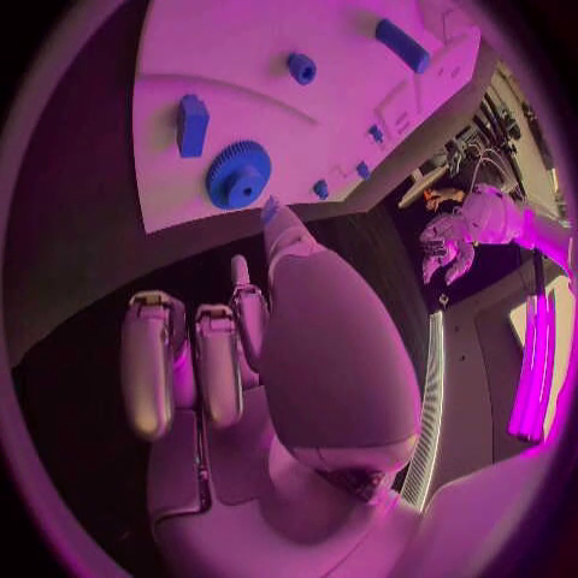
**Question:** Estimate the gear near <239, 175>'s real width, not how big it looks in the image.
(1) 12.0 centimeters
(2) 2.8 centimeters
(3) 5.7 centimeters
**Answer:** 3

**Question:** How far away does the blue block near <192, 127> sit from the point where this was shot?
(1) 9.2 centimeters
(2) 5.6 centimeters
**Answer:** 2

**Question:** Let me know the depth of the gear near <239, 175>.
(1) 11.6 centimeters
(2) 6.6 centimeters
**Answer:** 1

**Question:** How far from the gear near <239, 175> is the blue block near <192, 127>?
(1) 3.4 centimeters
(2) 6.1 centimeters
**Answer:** 2

